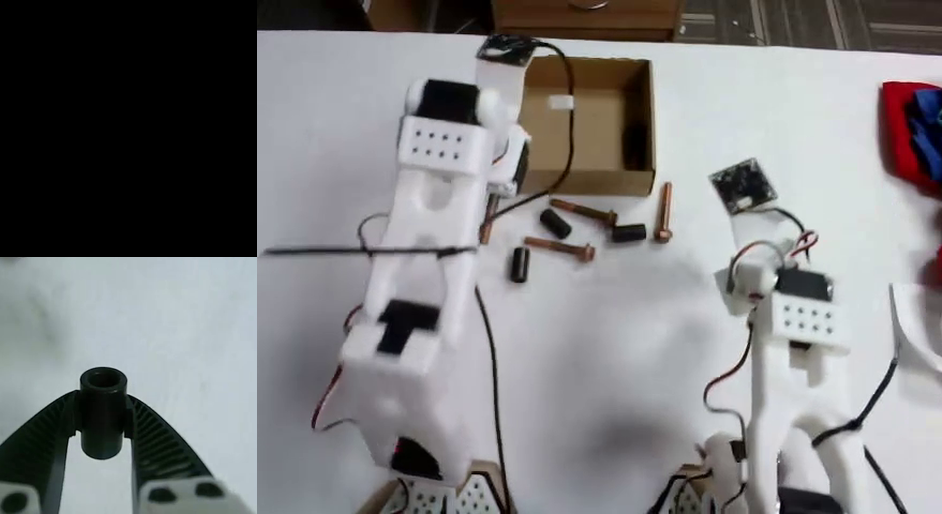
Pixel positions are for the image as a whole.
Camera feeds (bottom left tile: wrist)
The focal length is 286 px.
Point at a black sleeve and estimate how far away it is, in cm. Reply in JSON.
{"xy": [103, 412], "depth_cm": 12.1}
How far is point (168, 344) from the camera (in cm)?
18.8
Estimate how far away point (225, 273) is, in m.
0.193
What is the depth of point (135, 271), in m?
0.181
